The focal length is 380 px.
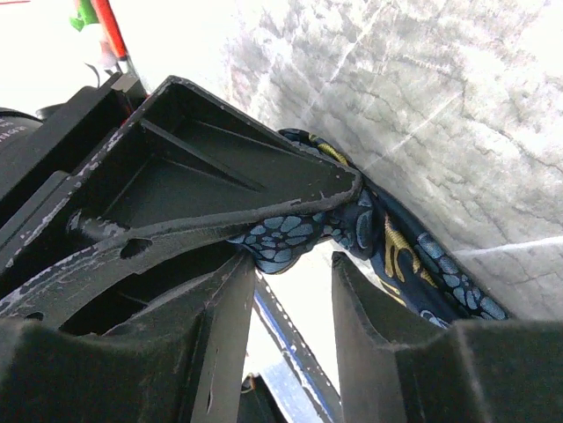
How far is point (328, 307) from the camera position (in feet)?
0.831

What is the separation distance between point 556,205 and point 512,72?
0.105ft

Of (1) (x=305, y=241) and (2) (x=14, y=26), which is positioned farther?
(2) (x=14, y=26)

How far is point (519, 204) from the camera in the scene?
91 mm

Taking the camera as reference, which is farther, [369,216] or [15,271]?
[369,216]

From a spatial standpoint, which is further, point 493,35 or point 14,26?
point 14,26

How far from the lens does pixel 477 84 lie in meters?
0.088

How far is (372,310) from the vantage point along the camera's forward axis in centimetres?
8.4

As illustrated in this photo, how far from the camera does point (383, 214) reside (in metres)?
0.136

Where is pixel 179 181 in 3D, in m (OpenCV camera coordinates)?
(-0.036, -0.011, 0.137)

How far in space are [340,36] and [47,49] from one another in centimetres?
76.3

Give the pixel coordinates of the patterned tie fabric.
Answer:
(301,236)

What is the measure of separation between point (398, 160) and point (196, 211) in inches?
2.75

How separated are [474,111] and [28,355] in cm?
9.8

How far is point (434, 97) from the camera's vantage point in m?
0.101

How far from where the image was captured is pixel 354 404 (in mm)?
74

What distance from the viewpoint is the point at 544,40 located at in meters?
0.071

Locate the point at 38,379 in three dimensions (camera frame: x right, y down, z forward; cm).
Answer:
(-2.2, 1.5, 3.6)
